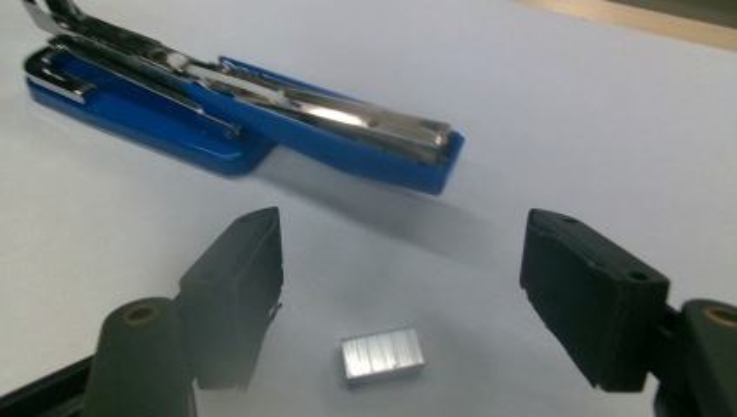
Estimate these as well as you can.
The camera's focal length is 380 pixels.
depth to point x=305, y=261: 143 mm
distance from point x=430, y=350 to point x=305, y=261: 55 mm
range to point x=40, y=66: 181 mm
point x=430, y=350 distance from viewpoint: 125 mm
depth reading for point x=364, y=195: 164 mm
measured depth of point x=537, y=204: 167 mm
